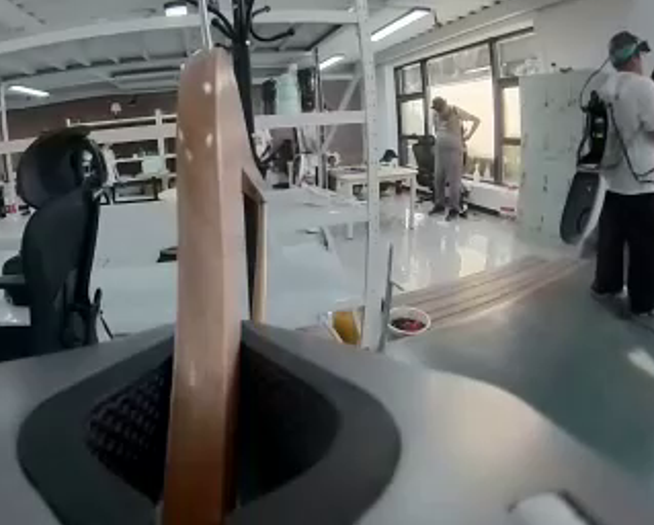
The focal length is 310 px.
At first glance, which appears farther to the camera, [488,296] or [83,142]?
[488,296]

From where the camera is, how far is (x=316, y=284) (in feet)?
5.223

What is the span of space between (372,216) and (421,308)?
1.109 meters

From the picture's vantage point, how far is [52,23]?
1.712m

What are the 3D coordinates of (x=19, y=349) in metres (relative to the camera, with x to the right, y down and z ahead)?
(-1.058, 0.412, 0.804)

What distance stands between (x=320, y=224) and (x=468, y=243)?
9.368ft

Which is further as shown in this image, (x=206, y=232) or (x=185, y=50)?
(x=185, y=50)

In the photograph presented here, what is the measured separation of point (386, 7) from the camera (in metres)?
2.730

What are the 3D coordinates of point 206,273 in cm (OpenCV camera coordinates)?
(-3.2, 0.4, 8.0)

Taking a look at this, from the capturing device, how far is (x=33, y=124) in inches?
121.98

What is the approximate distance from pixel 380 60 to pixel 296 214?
15.559 feet

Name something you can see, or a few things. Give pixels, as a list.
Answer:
- hanger (201, 331)

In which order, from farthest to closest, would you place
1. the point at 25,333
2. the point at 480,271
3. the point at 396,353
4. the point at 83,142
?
the point at 480,271, the point at 396,353, the point at 25,333, the point at 83,142

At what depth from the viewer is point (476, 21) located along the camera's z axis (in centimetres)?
343.7

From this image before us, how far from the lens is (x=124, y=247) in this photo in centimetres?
142.8

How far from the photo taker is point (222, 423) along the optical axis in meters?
0.081

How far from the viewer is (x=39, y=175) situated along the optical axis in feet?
1.373

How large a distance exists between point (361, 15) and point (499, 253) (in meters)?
2.900
